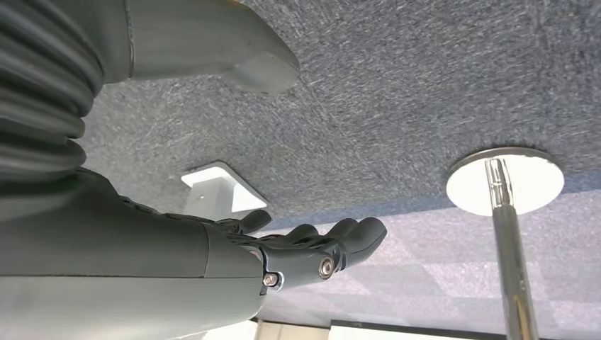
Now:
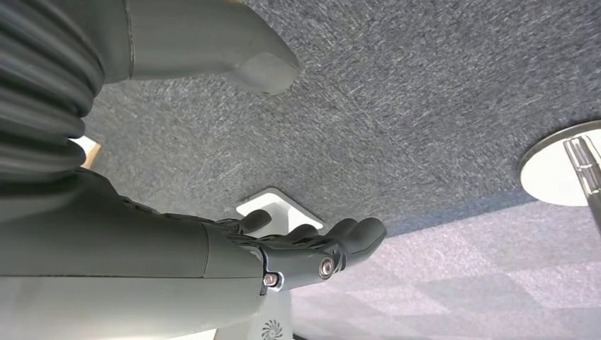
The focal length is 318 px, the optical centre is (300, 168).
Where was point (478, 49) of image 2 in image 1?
[430, 67]
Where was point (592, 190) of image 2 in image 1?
[497, 204]
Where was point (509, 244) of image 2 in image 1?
[429, 240]
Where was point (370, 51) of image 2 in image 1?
[334, 48]
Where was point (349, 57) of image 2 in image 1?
[314, 50]
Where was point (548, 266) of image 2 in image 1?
[456, 262]
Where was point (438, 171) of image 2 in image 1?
[379, 169]
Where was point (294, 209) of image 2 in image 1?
[240, 186]
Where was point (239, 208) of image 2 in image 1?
[184, 177]
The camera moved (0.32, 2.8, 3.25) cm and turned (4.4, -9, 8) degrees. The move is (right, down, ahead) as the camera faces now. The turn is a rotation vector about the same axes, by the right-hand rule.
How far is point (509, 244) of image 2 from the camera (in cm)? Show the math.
In image 1: (429, 240)
Lens distortion: small
Corrected for the turn = (429, 240) rotated by (-4.4, 9, -8) degrees = (507, 249)
Disparity in y = 249 - 244 = 5 px, too small to triangulate
Depth: about 125.7 cm
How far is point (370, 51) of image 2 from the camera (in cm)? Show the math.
In image 1: (334, 48)
Lens distortion: small
Corrected for the turn = (334, 48) rotated by (-4.4, 9, -8) degrees = (368, 66)
Disparity in y = 66 - 51 = 15 px
Pixels from centre = 66 - 168 = -102 px
Depth = (focal length * move down - pixels from centre * move ahead) / disparity = (318 * 2.8 - (-102) * 3.25) / 15 = (890.4 - (-331.5)) / 15 = 1221.9 / 15 = 81.5 cm
